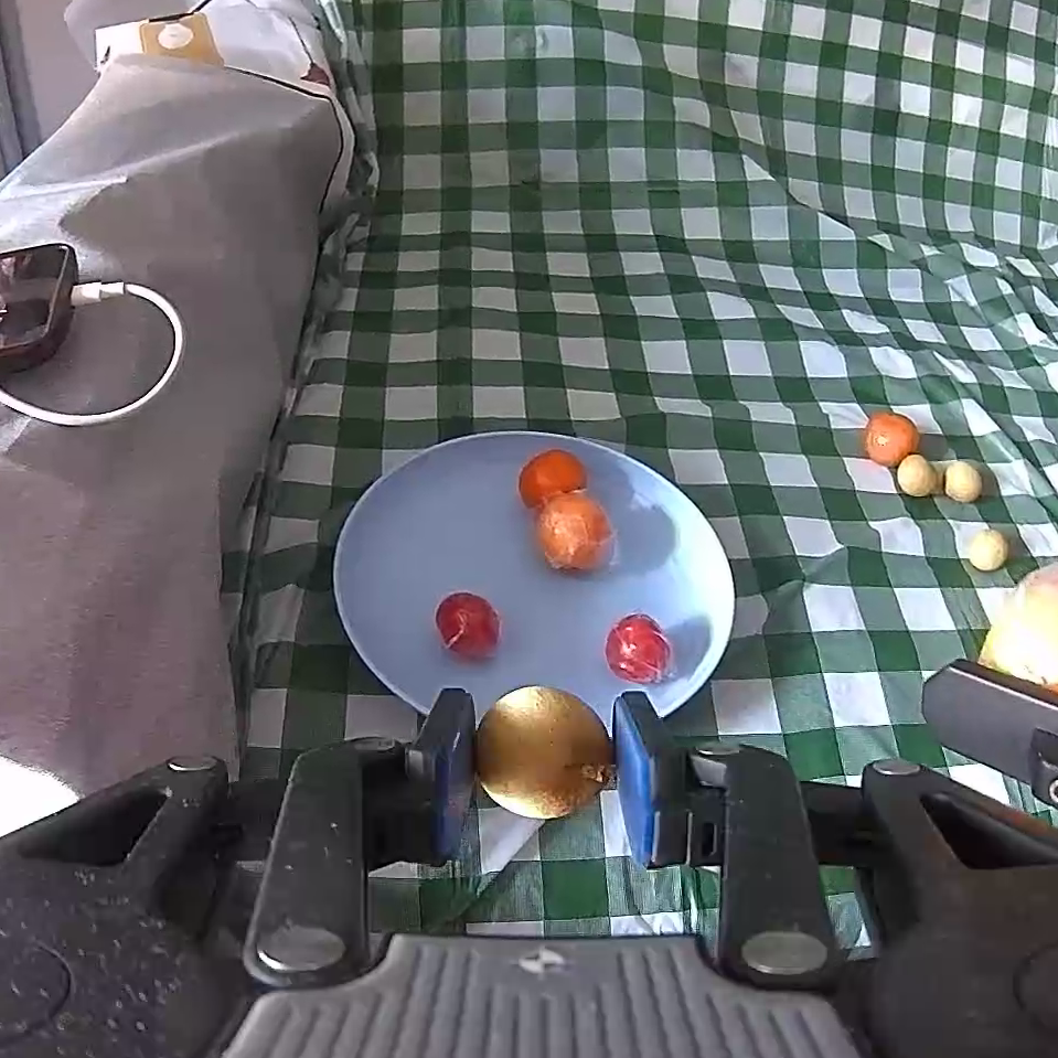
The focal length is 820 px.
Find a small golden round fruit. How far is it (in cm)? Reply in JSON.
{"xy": [541, 750], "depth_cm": 13.6}
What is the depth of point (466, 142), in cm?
65.8
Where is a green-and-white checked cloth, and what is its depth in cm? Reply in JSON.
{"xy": [792, 215], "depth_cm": 65.6}
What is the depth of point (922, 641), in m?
0.414
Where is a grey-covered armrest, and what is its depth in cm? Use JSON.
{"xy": [54, 481], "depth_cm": 25.4}
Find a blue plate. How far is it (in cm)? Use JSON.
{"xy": [395, 570], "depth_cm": 39.7}
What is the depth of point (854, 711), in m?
0.382
